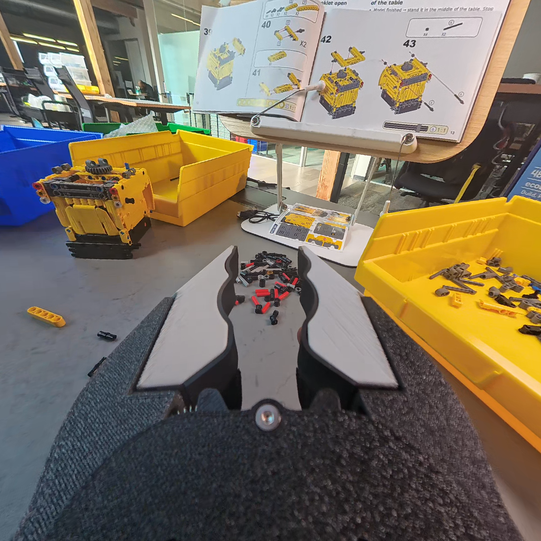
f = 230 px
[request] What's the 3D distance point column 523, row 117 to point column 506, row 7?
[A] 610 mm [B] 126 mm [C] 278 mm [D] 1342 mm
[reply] [D] 1342 mm
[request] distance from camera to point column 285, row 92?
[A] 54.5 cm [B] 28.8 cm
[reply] [B] 28.8 cm
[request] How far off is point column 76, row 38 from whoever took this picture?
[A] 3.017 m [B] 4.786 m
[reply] [B] 4.786 m
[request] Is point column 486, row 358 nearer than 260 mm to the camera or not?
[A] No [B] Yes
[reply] [B] Yes
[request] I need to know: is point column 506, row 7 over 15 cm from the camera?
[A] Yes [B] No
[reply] [A] Yes
